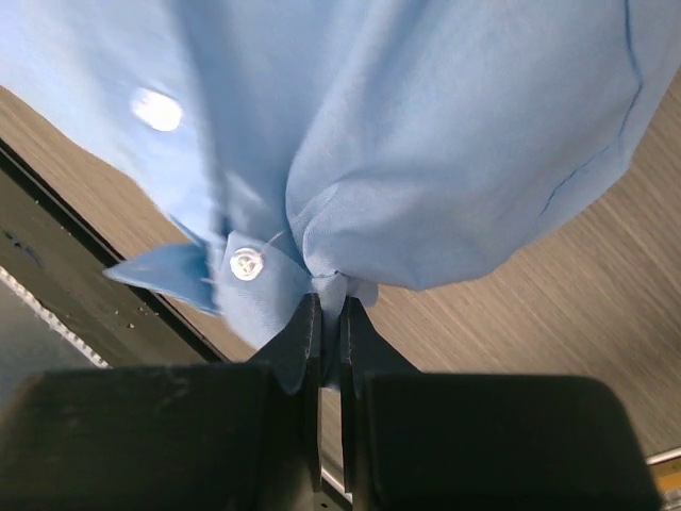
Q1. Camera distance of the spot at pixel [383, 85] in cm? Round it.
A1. Around 15 cm.

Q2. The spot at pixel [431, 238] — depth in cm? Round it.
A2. Around 15 cm.

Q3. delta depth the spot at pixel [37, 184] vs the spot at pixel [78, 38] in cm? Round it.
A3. Around 18 cm.

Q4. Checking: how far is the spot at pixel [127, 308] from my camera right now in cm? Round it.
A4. Around 37 cm.

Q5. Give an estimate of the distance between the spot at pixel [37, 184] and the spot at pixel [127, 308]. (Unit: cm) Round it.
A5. Around 12 cm.

